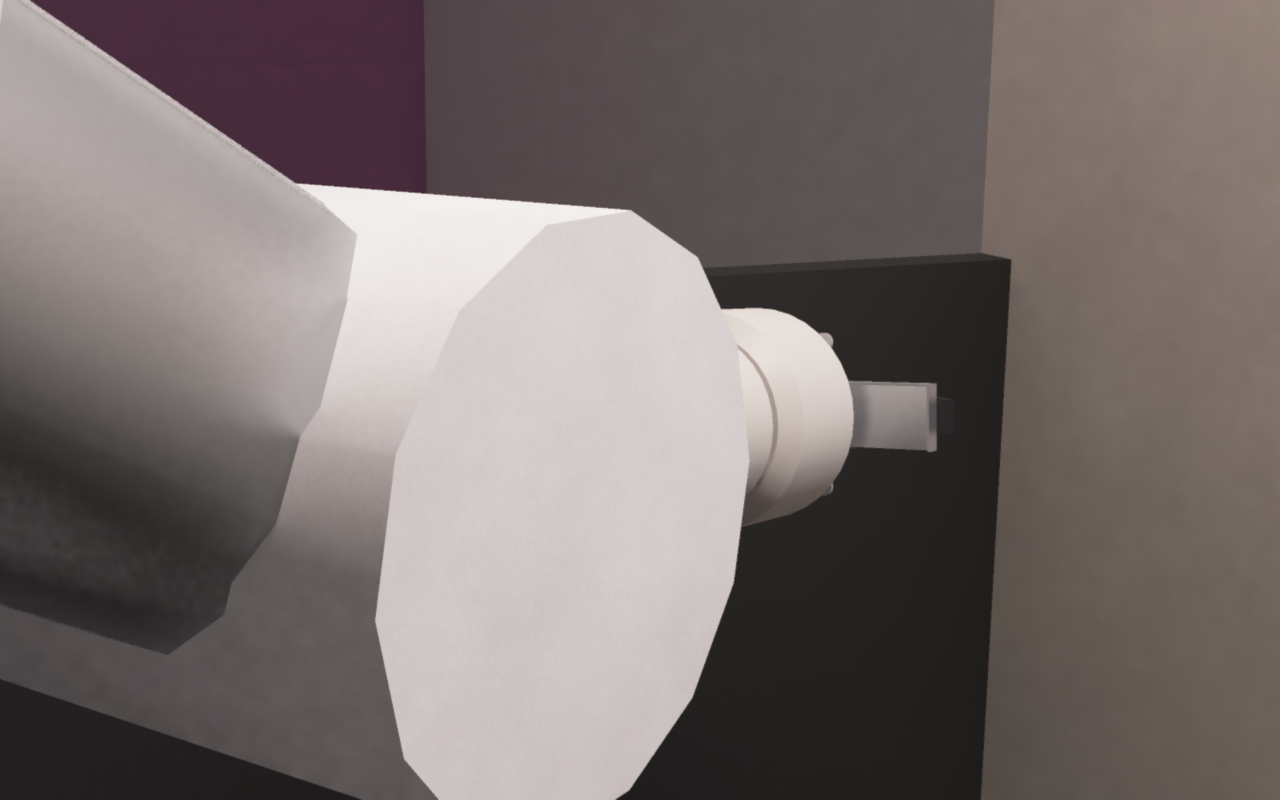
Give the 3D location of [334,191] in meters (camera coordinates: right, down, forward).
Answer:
(-0.056, -0.038, 0.315)

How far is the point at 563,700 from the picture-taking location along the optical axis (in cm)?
28.9

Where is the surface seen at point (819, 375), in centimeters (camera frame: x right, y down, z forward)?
(4.5, -0.6, 43.3)

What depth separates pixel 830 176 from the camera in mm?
3411

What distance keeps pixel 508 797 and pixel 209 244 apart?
0.10 meters

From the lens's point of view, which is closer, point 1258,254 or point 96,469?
point 96,469

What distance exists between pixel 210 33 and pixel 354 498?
3.76m

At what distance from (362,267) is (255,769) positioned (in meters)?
0.35

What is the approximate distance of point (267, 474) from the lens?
252mm

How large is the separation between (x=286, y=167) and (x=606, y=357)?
3841 millimetres

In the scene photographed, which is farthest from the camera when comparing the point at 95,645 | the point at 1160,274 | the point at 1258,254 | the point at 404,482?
the point at 1160,274

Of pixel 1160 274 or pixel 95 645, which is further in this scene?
pixel 1160 274

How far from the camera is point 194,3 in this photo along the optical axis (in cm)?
376.6

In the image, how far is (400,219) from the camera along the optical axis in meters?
0.28

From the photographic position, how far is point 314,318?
0.26m

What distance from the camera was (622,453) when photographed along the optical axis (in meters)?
0.29

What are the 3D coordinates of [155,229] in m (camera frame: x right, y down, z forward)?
(-0.065, -0.023, 0.230)

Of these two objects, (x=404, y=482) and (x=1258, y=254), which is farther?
(x=1258, y=254)

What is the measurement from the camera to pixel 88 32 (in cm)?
360.1

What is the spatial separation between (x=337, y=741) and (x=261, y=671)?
0.02 m

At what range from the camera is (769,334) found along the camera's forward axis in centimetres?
42.8

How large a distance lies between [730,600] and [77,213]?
0.45 meters

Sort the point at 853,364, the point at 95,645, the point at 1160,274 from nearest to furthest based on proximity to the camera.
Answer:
the point at 95,645
the point at 1160,274
the point at 853,364
